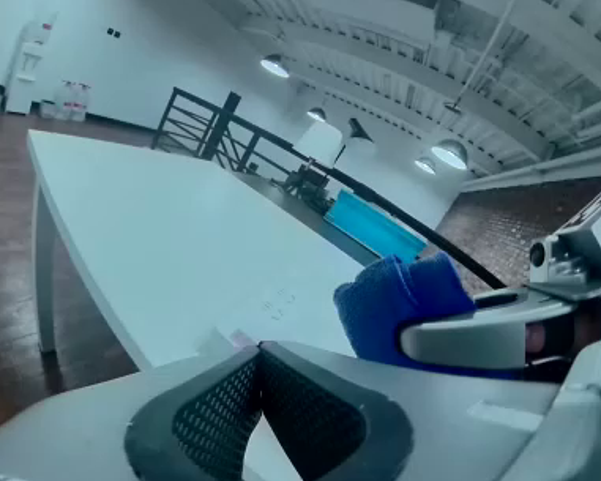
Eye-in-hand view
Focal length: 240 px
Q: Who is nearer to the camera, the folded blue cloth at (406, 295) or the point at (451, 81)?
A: the folded blue cloth at (406, 295)
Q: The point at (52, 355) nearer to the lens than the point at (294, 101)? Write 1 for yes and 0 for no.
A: 1
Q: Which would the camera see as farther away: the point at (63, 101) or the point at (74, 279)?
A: the point at (63, 101)
